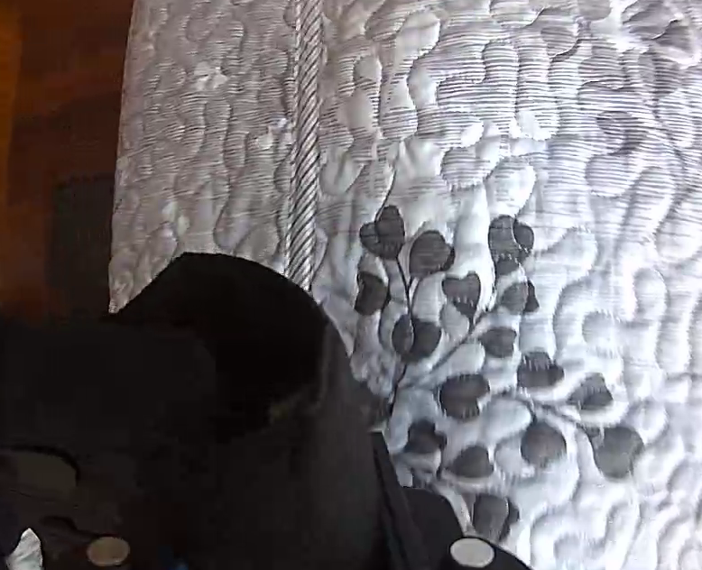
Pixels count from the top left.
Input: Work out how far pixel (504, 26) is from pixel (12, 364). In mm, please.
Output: 249 millimetres
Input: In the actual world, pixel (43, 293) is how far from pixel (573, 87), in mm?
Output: 1185 millimetres
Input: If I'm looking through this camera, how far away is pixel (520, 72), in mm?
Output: 237 millimetres
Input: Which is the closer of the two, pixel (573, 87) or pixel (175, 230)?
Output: pixel (573, 87)
